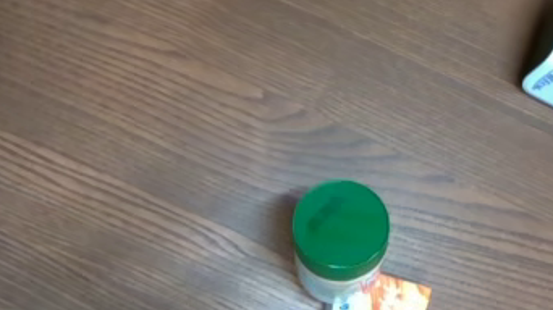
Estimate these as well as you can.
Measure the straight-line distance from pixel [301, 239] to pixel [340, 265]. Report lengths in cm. ~3 cm
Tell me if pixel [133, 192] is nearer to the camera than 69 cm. yes
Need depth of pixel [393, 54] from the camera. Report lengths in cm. ~49 cm
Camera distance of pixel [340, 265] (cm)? ~34 cm
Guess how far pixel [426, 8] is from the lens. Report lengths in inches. ~20 in
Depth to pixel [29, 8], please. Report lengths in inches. ~18 in
